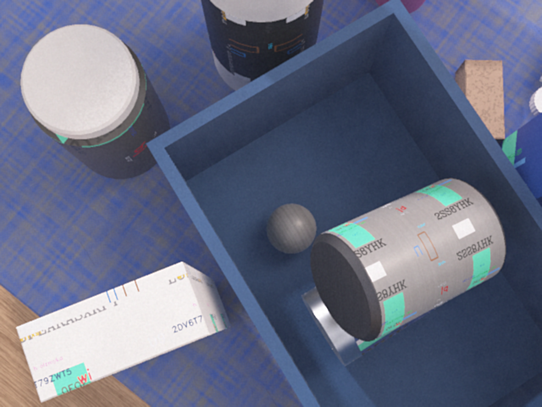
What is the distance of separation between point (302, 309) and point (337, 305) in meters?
0.114

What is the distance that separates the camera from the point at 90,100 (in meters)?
0.433

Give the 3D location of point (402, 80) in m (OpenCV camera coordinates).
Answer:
(0.101, -0.095, 0.516)

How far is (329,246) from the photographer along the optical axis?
41.3 centimetres

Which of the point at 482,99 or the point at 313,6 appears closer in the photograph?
the point at 313,6

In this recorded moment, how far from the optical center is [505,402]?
20.46 inches

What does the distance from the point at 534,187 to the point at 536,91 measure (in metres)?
0.148

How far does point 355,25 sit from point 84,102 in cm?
18.9

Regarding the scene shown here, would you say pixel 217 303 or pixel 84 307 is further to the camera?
pixel 217 303

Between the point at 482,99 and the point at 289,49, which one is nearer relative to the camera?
the point at 289,49

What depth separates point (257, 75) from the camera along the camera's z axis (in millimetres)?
519

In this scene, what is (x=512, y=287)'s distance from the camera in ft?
1.791

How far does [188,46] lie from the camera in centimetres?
58.5

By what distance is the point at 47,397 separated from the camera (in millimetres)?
344

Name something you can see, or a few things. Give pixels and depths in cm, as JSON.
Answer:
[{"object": "jar", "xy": [94, 99], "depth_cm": 43.4}, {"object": "box", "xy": [121, 329], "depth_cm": 35.0}]

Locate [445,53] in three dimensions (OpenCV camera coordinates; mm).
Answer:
(152, -130, 584)

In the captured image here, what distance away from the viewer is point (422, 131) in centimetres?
53.9

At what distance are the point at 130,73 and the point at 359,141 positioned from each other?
0.703 feet
